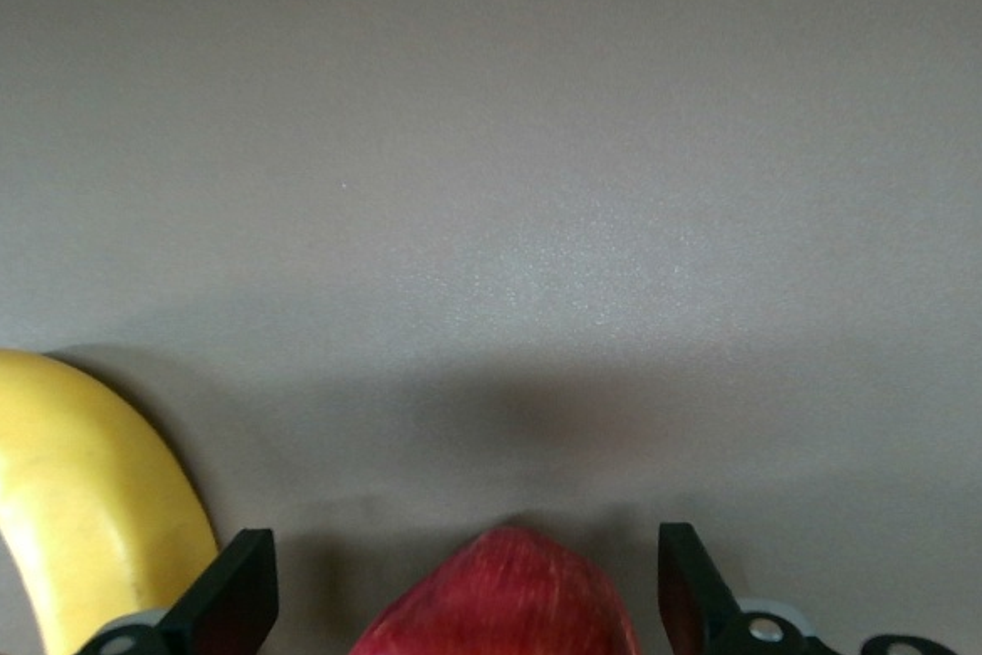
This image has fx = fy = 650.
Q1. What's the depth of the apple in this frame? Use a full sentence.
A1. The camera's distance to the apple comes out to 13.4 cm.

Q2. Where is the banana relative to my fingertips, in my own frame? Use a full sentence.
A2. The three-part move needed to put the fingertips on the banana is 9.4 cm to the left, 0.7 cm up and 0.2 cm back.

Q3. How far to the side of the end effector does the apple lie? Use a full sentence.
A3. The side-to-side move that centers the gripper on the apple is 1.1 cm to the right.

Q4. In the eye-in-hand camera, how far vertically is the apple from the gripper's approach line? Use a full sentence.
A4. In the wrist camera image, the vertical offset of the apple from the gripper's pointing line is 0.1 cm down.

